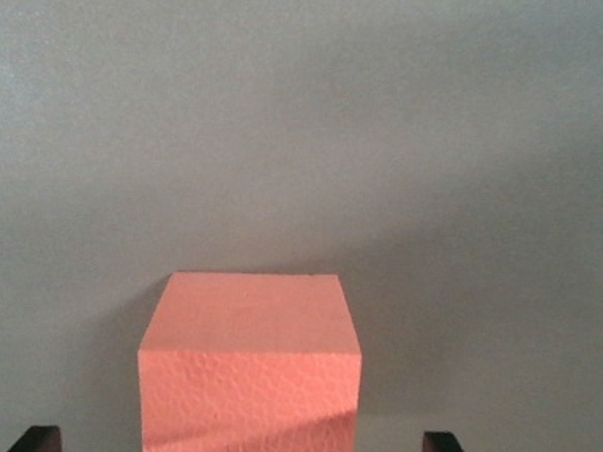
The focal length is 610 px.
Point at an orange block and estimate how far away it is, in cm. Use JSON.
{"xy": [250, 357], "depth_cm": 16.2}
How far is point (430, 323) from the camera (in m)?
0.229
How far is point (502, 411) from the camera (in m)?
0.240
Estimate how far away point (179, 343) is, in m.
0.165
